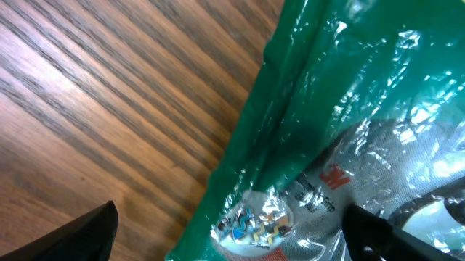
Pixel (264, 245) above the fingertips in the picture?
No
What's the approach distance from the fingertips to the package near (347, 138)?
Around 0.5 cm
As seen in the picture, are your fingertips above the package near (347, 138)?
No
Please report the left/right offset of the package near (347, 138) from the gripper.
Right 4.3 cm
